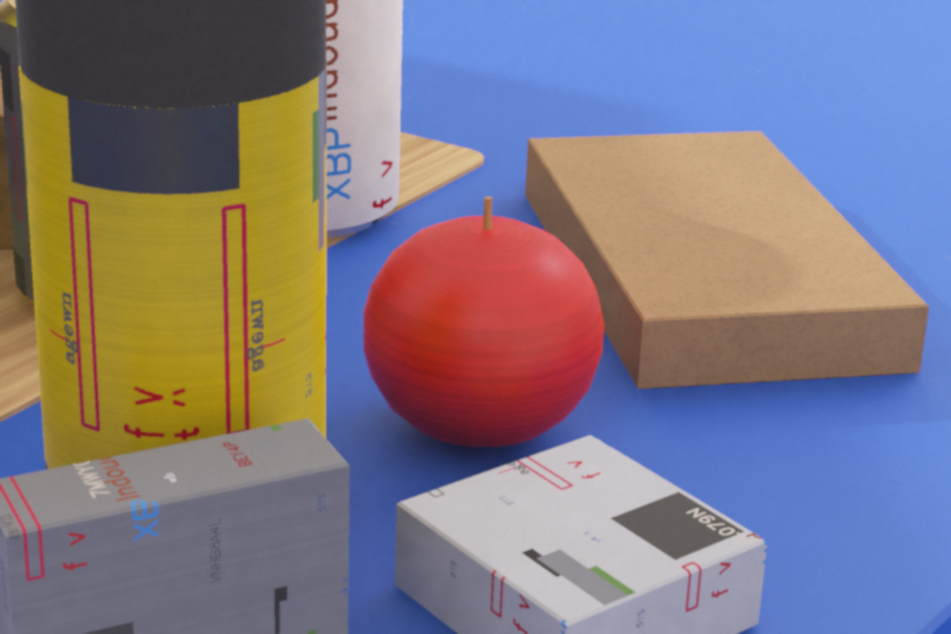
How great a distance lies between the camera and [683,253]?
0.705 m

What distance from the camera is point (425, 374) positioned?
1.929 ft

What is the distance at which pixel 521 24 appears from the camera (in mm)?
1059

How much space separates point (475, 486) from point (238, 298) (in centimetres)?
10.1

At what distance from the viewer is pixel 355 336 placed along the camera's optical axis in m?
0.694

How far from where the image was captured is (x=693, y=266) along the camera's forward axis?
69.4 cm

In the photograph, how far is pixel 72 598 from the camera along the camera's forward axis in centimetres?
44.6

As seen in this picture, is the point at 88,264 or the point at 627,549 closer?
the point at 88,264

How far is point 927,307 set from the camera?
0.671 m

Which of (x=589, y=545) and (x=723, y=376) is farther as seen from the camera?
(x=723, y=376)

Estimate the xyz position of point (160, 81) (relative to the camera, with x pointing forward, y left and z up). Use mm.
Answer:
(451, 73, 55)

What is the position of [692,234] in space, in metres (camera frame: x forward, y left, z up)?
(0.722, -0.081, 0.031)

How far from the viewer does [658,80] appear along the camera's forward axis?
97.7 cm

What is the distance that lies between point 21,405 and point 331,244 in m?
0.172

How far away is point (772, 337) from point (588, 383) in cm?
8.6

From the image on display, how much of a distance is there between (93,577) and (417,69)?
567 mm

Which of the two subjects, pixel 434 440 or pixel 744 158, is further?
pixel 744 158
